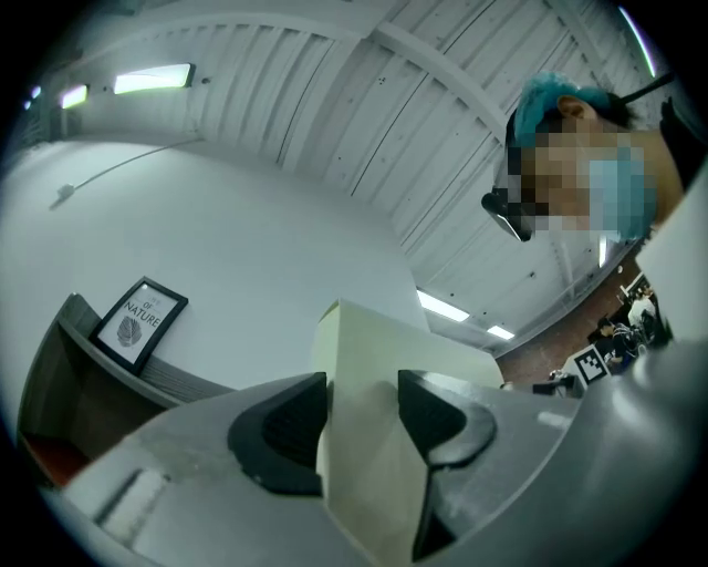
[request] At what distance from the camera does the board near <371, 366> appear? Reply in plain English.
[reply] The distance between the camera and the board near <371, 366> comes out to 0.1 m.
[request] At what distance from the camera does the spot at pixel <464, 282> appear? Reply in plain English.
[reply] The camera sees the spot at pixel <464, 282> at a depth of 2.2 m.
[request] Which is the more distant of the spot at pixel <435, 282> and the spot at pixel <245, 188>? Reply in plain English.
[reply] Between the spot at pixel <435, 282> and the spot at pixel <245, 188>, the one lying at greater depth is the spot at pixel <435, 282>.
[request] What's the camera depth reading for the spot at pixel <410, 250>? Reply in plain English.
[reply] The depth at the spot at pixel <410, 250> is 1.8 m.
[request] How do the spot at pixel <281, 347> and the spot at pixel <513, 312> compare, which is closer to the camera? Reply in plain English.
[reply] Of the spot at pixel <281, 347> and the spot at pixel <513, 312>, the shallower in depth is the spot at pixel <281, 347>.
[request] Find the distance between the spot at pixel <459, 305> and the camera. Reply in plain English.
[reply] The z-distance from the camera to the spot at pixel <459, 305> is 2.5 m.
[request] In three-dimensional space, how far apart are the spot at pixel <245, 188> and the board near <371, 366>? Reply in plain English.
[reply] Measured in 3D, the distance from the spot at pixel <245, 188> to the board near <371, 366> is 1.0 m.
